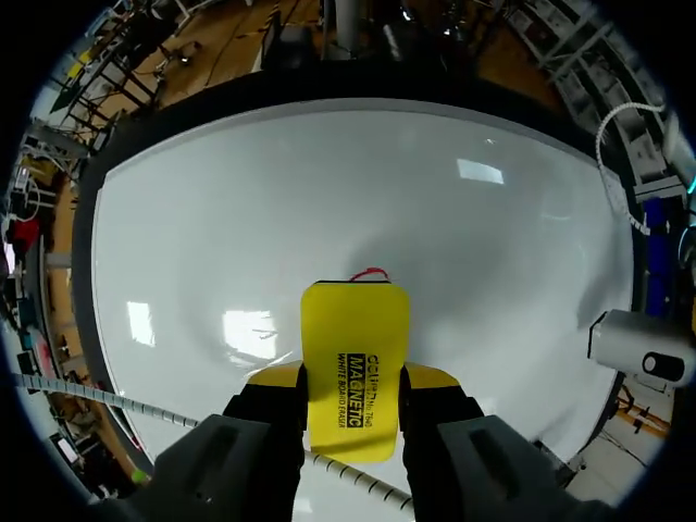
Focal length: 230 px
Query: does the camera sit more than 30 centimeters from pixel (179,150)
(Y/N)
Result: N
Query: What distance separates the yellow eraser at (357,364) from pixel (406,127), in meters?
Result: It comes to 0.179 meters.
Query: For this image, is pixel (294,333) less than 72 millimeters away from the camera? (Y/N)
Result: N
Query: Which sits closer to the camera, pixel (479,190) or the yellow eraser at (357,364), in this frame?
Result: Looks like the yellow eraser at (357,364).
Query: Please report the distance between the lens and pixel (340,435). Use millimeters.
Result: It's roughly 90 millimeters from the lens.
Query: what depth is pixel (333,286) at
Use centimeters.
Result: Its depth is about 9.5 centimeters.
